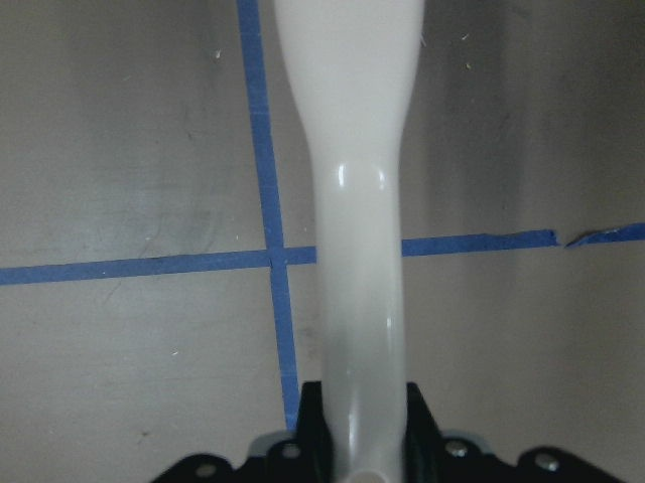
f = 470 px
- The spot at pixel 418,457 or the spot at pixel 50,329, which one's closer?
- The spot at pixel 418,457, it seems.
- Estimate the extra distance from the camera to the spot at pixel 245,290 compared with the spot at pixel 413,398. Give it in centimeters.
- 12.0 cm behind.
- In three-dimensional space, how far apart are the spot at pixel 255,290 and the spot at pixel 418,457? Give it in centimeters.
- Best guess: 15.5 cm.
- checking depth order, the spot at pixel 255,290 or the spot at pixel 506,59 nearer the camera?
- It looks like the spot at pixel 506,59 is nearer.
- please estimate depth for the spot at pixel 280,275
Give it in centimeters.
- Around 26.0 cm.
